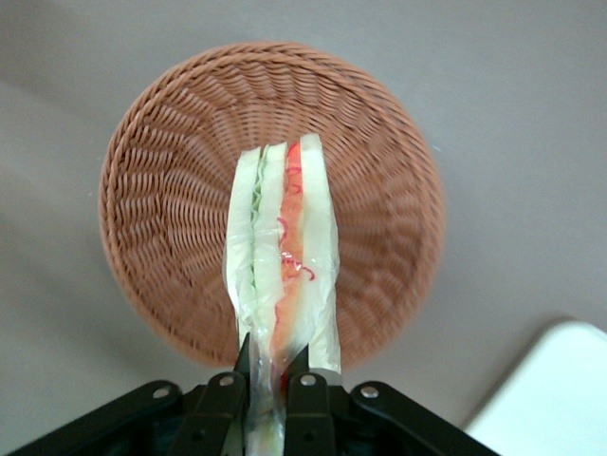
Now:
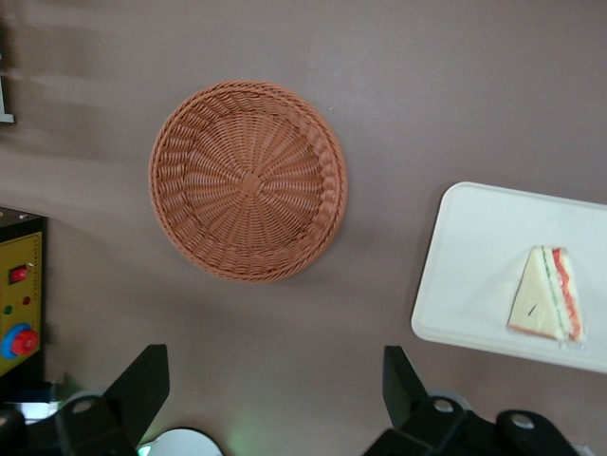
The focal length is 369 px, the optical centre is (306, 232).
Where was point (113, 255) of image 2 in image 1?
[18, 246]
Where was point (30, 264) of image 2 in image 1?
out of view
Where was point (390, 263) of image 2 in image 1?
[431, 394]
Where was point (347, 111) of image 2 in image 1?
[461, 161]
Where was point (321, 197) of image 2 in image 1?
[372, 276]
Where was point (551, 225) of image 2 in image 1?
out of view
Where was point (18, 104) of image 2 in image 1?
out of view
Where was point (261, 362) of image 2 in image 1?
out of view
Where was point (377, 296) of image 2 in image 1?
hidden
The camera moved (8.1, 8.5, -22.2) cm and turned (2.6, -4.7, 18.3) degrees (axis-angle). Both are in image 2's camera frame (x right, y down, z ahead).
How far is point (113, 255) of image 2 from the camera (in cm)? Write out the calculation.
Same point in image 1: (18, 246)
Lens distortion: small
Without the rotation = (18, 246) rotated by (-2.6, 4.7, -18.3) degrees = (82, 342)
Shift in y = 342 − 255 = 87 px
Pixels from centre = 342 − 232 = 110 px
Depth = (focal length × move down − pixels from centre × move ahead) / shift = (369 × 8.5 − 110 × (-22.2)) / 87 = (3136.5 − (-2442)) / 87 = 5578.5 / 87 = 64.1 cm
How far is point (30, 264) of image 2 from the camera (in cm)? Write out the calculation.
Same point in image 1: out of view, so can't triangulate
Estimated depth ≈ 60.7 cm
